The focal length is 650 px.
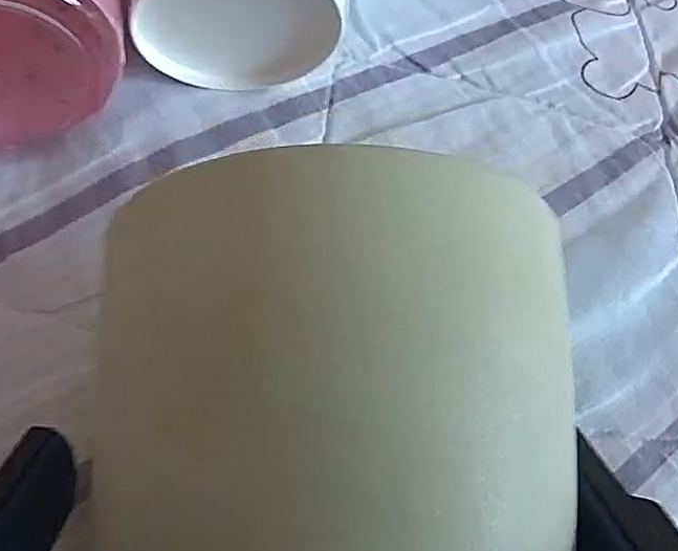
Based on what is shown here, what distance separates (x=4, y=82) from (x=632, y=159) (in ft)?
0.581

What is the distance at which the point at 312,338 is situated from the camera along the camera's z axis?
73 millimetres

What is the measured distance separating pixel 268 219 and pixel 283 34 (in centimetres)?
9.7

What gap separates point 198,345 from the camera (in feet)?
0.249

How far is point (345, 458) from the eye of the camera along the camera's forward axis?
71mm

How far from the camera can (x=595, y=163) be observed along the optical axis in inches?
7.08

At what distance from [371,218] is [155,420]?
0.037 m

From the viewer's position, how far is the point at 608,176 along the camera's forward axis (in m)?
0.178

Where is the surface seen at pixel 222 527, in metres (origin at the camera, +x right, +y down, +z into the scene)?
(-0.013, 0.029, 0.071)

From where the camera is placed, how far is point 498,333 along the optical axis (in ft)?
0.266

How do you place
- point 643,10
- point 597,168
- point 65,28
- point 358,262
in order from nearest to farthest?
point 358,262 → point 65,28 → point 597,168 → point 643,10

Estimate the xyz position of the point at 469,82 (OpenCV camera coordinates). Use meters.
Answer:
(0.040, -0.058, 0.187)

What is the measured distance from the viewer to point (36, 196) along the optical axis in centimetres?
15.0

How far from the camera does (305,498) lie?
0.070 meters

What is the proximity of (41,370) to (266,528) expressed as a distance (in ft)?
0.279

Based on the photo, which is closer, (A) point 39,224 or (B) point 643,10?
(A) point 39,224

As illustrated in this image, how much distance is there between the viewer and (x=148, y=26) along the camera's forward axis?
0.476 feet

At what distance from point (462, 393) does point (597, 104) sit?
0.151 meters

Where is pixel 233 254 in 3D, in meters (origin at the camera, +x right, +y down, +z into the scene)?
(-0.013, -0.003, 0.077)

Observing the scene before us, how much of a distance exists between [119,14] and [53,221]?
5.3 centimetres

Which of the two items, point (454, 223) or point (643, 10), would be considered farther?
point (643, 10)

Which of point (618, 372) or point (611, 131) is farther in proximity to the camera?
point (611, 131)

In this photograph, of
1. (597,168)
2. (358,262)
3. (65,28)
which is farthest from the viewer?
(597,168)
